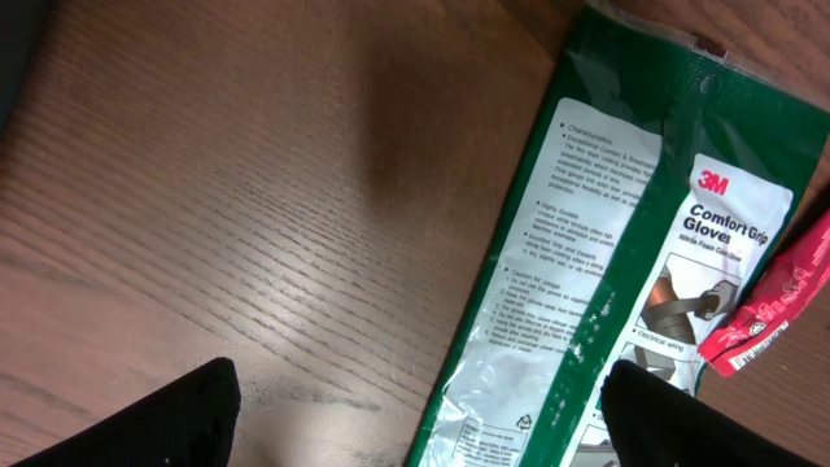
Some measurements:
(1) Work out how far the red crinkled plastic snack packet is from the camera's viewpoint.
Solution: 0.201 meters
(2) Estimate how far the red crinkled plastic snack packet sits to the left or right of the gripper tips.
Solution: right: 0.181 meters
